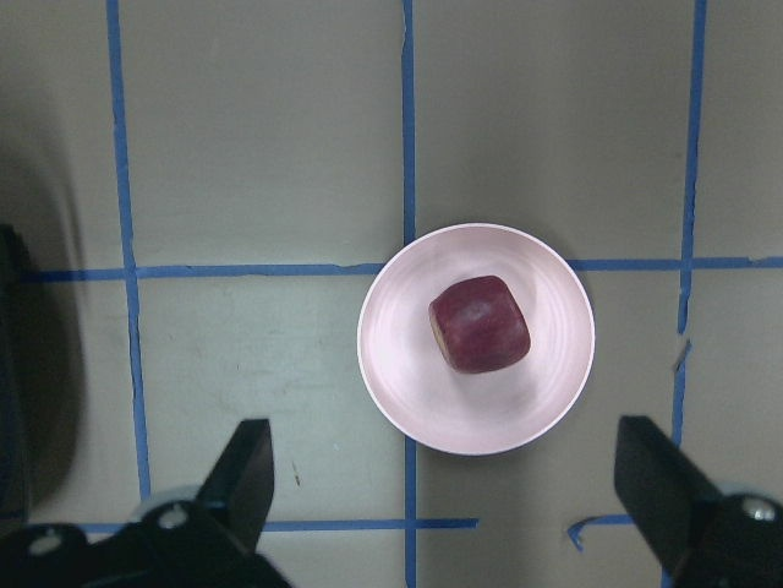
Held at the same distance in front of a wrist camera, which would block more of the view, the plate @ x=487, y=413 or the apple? the plate
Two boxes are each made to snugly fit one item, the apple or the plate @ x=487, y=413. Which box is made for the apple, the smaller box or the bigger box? the smaller box
